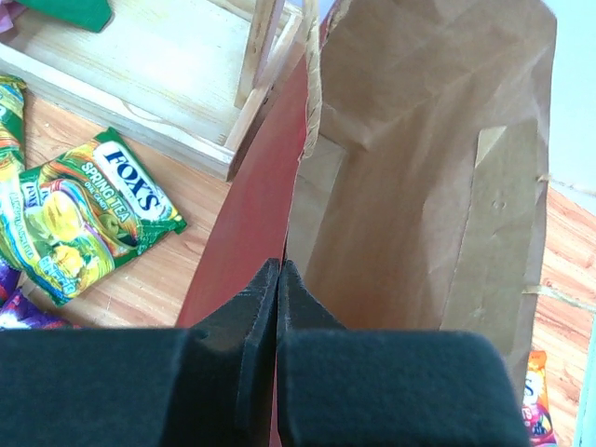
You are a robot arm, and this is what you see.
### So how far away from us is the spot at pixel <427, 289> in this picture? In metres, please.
about 0.258 m

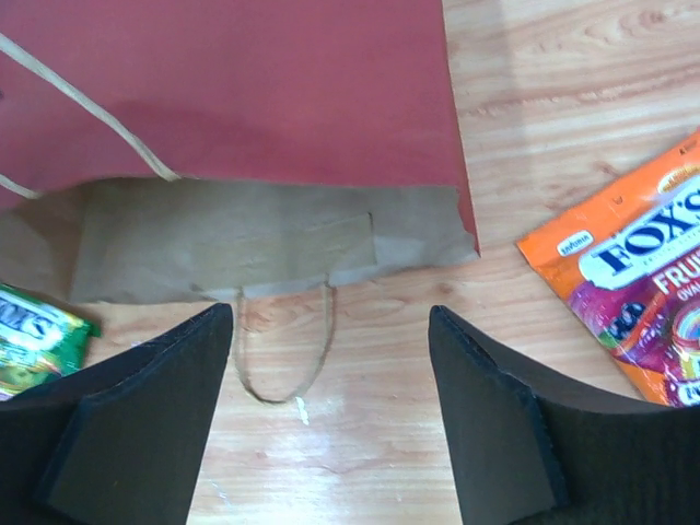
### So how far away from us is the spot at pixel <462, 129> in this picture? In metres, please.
about 0.329 m

